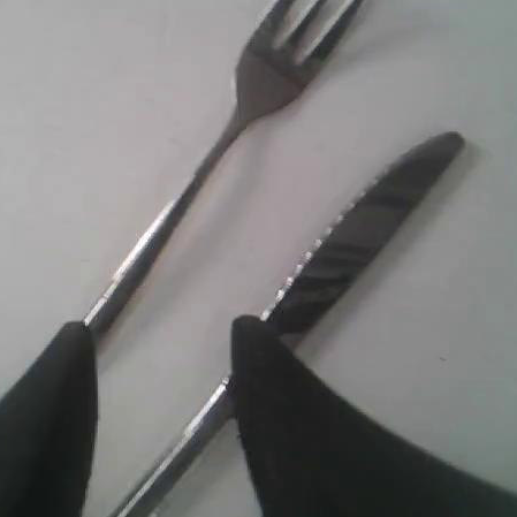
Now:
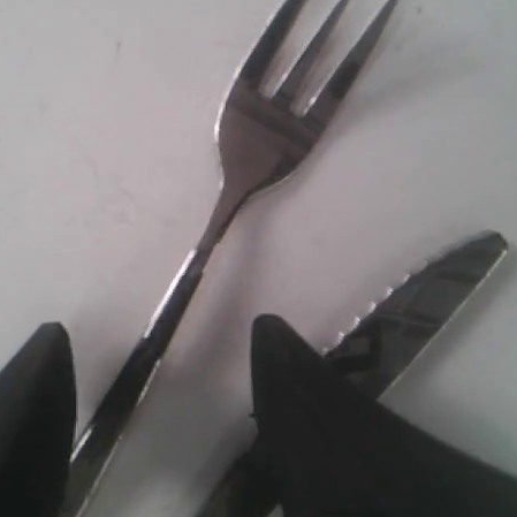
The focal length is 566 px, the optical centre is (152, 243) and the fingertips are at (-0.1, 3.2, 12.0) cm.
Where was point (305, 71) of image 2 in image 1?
[304, 31]
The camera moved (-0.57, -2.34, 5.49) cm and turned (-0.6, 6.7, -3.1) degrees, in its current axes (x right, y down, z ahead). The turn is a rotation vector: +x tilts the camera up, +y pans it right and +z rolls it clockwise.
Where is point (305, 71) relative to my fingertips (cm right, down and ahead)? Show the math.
Match in image 1: (304, 31)
Lens distortion: small
Corrected for the turn = (304, 31) rotated by (0.6, -6.7, 3.1) degrees = (246, 36)
Disparity in x = 246 − 305 = -59 px
Pixels from centre = 246 − 152 = 94 px
Depth = (focal length × move right − pixels from centre × move ahead) ÷ disparity = (566 × (-0.57) − 94 × 5.49) ÷ (-59) = (-322.62 − 516.06) ÷ (-59) = -838.68 ÷ (-59) = 14.2 cm
Right of the camera = (x − centre x) × depth ÷ focal length = (305 − 152) × 14.2 ÷ 566 = 3.8 cm
Down from the camera = (y − centre y) × depth ÷ focal length = (71 − 243) × 14.2 ÷ 566 = -4.3 cm
From the fingertips = (right, down, depth) − fingertips = (3.8, -4.3, 14.2) − (-0.1, 3.2, 12.0) = (3.9, -7.5, 2.2) cm
Would the fingertips close on that exact spot? no
